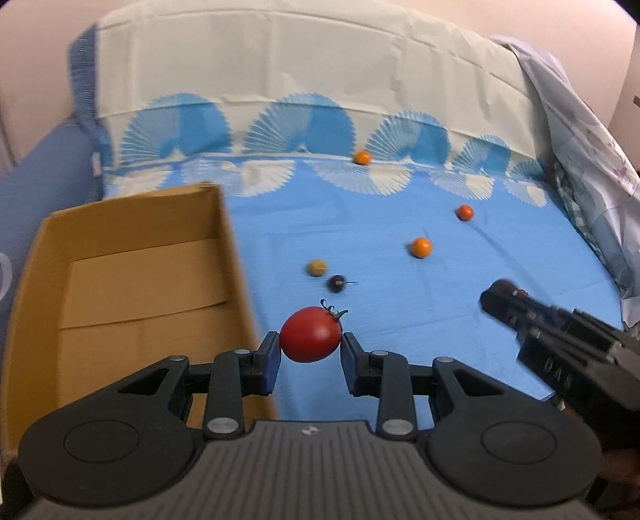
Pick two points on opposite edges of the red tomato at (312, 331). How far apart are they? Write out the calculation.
True span ≈ 3.3 cm
Opposite edges: (297, 362), (325, 305)
Span in the image = √((325 - 297)² + (362 - 305)²) = 64 px
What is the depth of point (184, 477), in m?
0.041
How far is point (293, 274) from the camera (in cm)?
45.7
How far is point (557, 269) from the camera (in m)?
0.549
